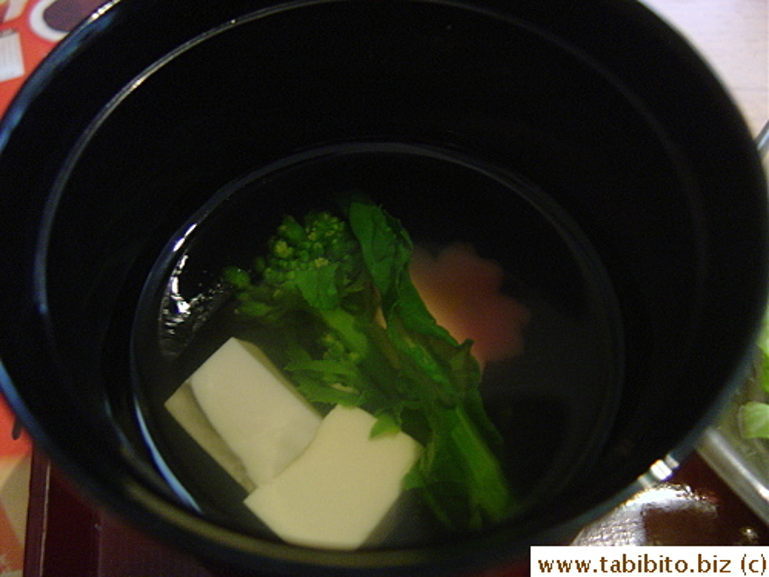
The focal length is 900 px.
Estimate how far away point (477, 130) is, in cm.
15.4
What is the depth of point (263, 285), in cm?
15.0
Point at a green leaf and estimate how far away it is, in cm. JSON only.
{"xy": [380, 242], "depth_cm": 15.0}
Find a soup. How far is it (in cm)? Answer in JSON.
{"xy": [457, 282], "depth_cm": 15.1}
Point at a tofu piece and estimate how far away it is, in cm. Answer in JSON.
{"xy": [337, 483], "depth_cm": 12.9}
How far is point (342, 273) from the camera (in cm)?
14.7
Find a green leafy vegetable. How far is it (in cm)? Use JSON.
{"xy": [379, 353], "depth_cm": 14.0}
